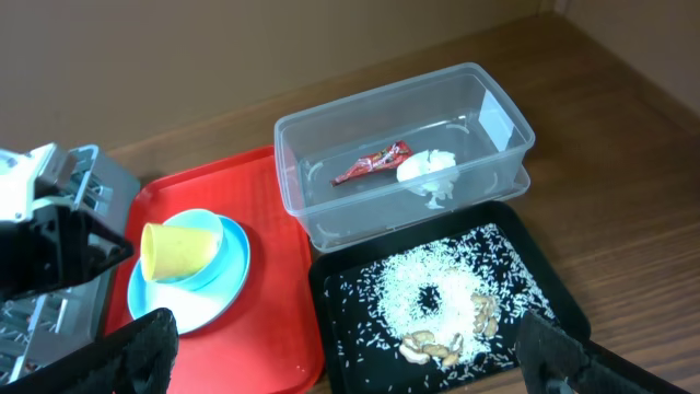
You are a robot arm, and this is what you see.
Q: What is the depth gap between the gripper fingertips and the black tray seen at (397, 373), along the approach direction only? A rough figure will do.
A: Approximately 8 inches.
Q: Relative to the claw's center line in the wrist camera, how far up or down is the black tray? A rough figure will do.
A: 11 inches down.
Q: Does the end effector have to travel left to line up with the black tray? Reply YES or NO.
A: NO.
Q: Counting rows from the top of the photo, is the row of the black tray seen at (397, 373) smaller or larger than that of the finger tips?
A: Larger.
